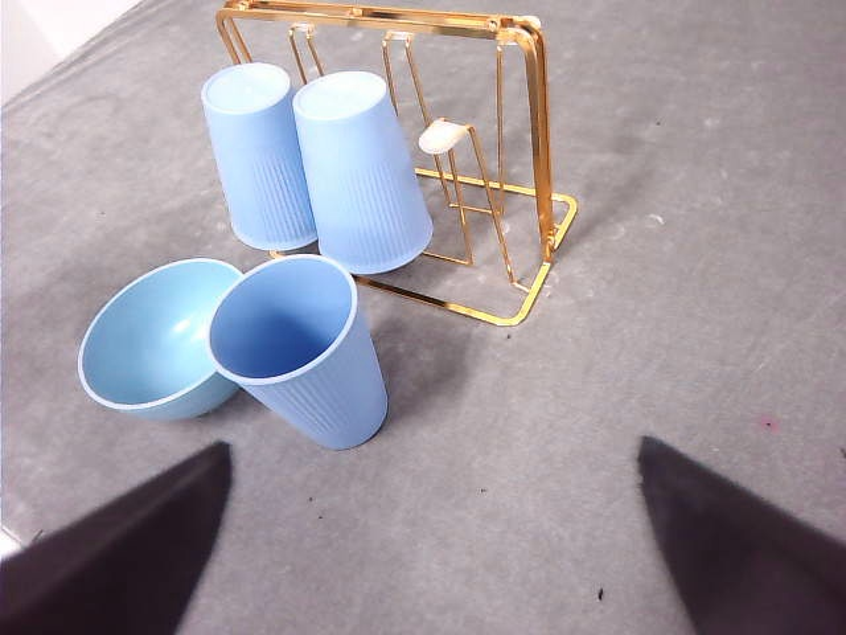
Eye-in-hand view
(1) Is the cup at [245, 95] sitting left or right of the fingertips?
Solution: left
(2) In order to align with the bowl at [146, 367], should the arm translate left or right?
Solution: left
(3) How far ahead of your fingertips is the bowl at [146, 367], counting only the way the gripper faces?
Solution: roughly 281 mm
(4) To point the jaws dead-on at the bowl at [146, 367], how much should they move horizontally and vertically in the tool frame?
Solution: left: 205 mm, down: 116 mm
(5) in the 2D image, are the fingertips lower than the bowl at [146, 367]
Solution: yes
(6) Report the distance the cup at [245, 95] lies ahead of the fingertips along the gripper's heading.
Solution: roughly 296 mm
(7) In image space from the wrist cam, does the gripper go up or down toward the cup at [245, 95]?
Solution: up
